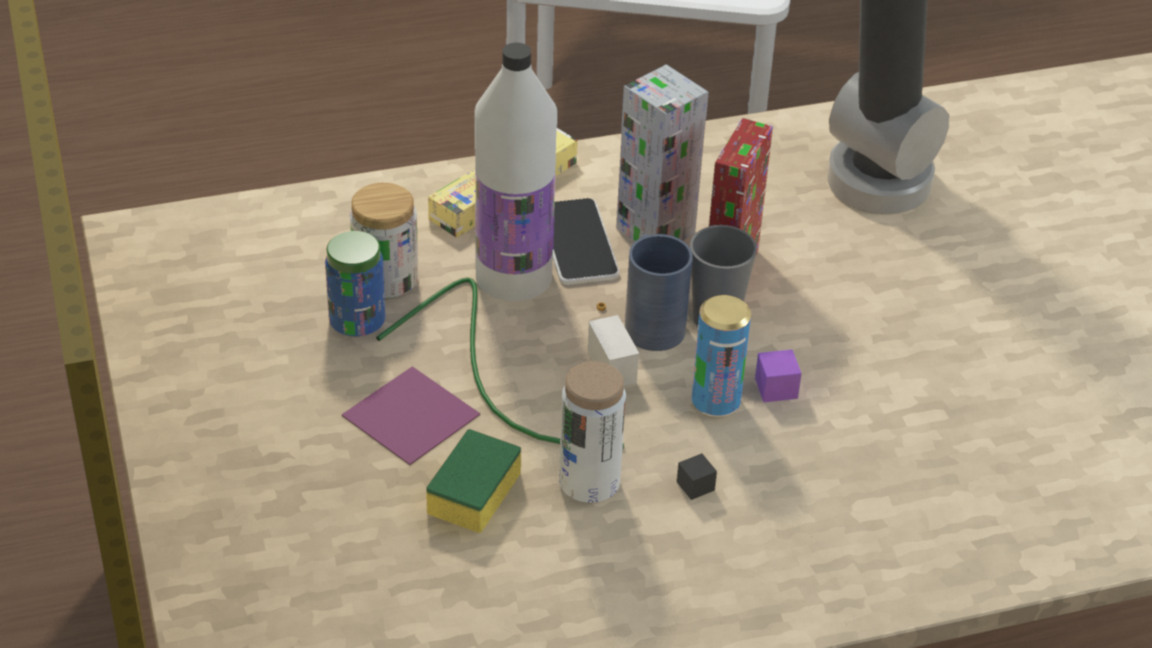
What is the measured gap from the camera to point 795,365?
2.18m

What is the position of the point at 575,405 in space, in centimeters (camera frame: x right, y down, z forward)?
(0.0, 7.9, 198.3)

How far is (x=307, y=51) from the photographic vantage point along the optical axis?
3696 millimetres

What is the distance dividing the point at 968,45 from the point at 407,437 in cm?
198.2

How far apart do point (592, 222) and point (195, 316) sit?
1.555 feet

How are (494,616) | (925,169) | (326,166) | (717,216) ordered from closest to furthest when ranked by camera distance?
(494,616), (717,216), (925,169), (326,166)

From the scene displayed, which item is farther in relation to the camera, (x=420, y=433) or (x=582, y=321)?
(x=582, y=321)

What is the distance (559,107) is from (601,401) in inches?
66.35

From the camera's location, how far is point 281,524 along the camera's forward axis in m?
2.04

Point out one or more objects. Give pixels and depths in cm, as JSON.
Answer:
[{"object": "cube", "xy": [778, 376], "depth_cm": 216.4}]

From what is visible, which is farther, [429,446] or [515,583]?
[429,446]

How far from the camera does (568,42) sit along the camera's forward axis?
12.278ft

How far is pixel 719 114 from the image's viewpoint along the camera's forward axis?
11.782ft

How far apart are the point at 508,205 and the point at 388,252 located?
14.7 cm

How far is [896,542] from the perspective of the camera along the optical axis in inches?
80.50

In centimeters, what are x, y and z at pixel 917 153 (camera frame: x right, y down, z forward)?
(40.1, -20.1, 239.0)

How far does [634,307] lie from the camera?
2216 mm

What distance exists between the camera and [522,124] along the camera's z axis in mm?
2138
